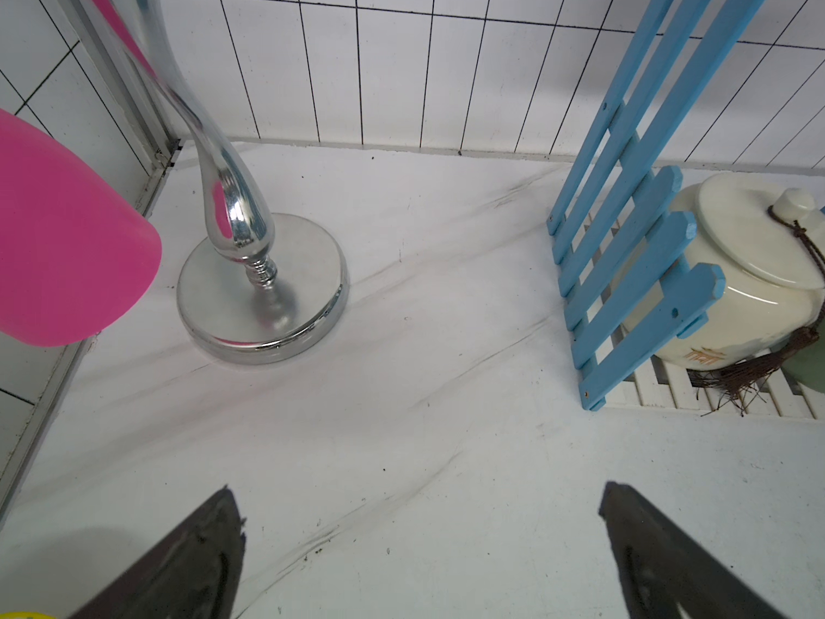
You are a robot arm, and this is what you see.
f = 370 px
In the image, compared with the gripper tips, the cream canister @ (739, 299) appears higher.
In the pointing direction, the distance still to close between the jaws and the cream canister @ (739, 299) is 14.1 centimeters.
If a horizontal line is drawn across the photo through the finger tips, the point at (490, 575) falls below it.
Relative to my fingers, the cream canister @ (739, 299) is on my right.
